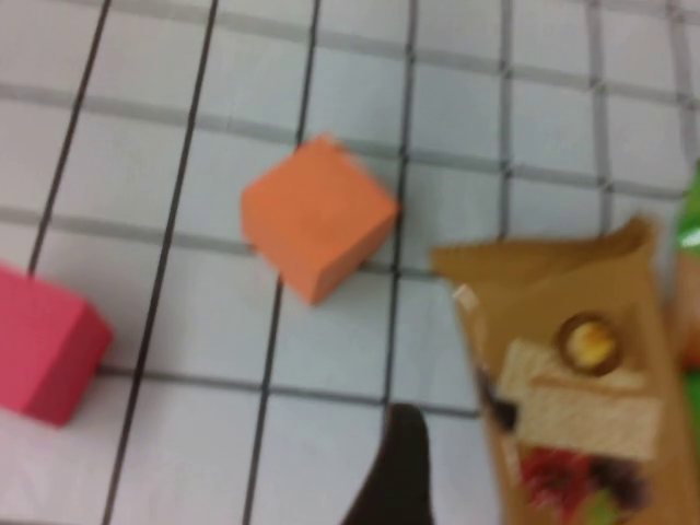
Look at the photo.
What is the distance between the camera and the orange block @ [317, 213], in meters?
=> 0.196 m
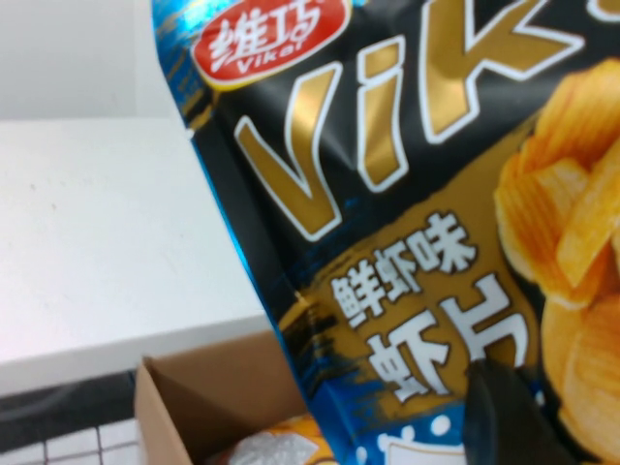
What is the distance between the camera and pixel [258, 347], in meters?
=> 0.414 m
